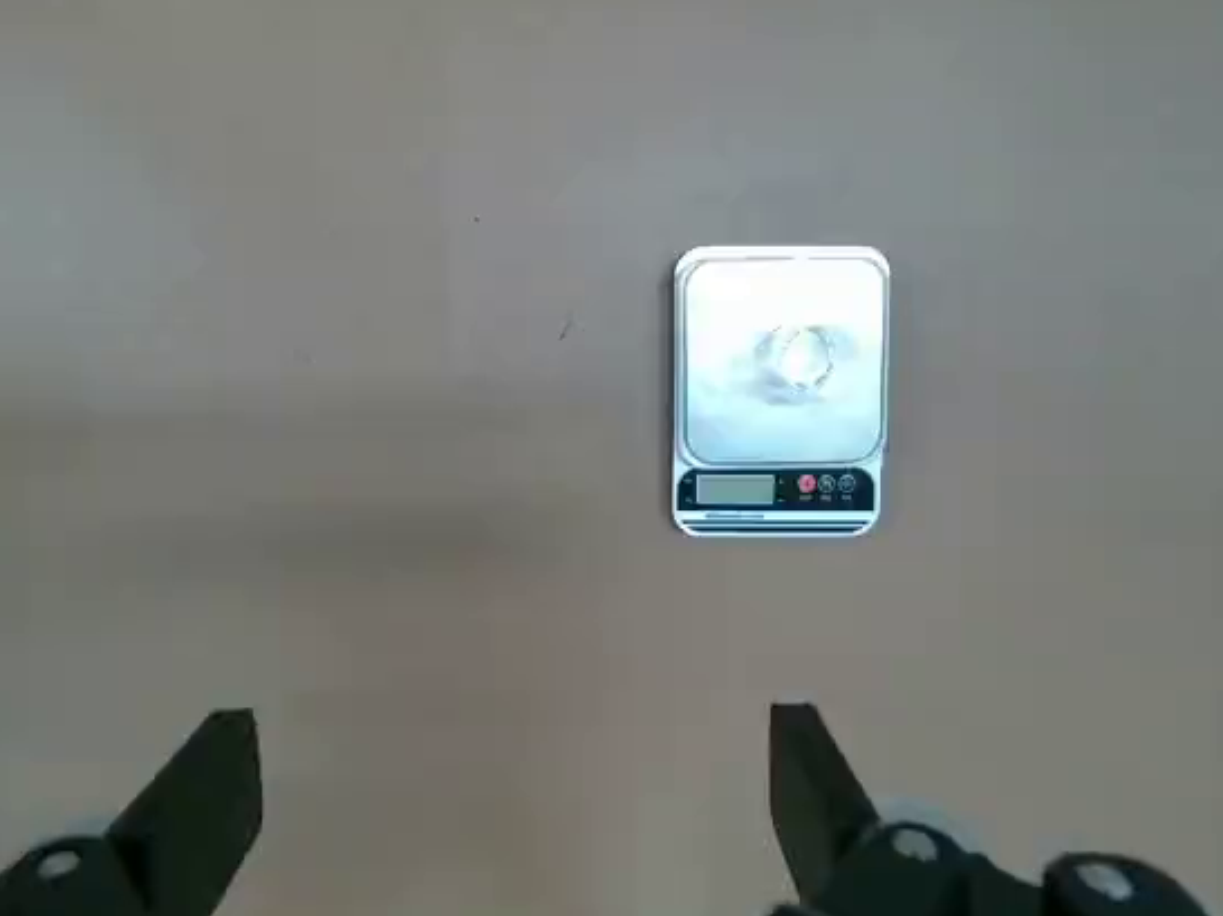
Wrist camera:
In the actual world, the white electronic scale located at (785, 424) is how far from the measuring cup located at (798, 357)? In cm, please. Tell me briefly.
4.7 cm or so.
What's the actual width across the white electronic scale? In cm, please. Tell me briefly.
It measures about 14.6 cm.
